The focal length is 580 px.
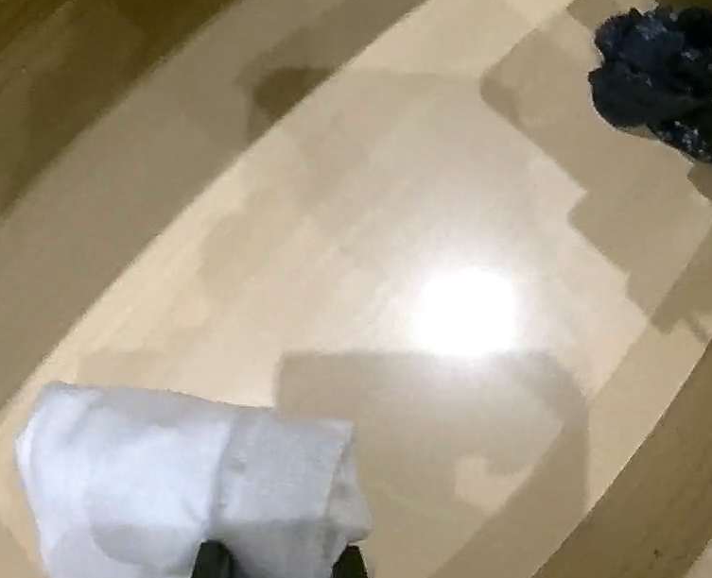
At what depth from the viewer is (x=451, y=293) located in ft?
0.64

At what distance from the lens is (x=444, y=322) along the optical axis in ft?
0.63

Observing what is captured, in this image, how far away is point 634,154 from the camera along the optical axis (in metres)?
0.21

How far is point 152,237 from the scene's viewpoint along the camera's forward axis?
0.20 metres

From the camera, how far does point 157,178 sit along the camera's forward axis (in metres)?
0.20
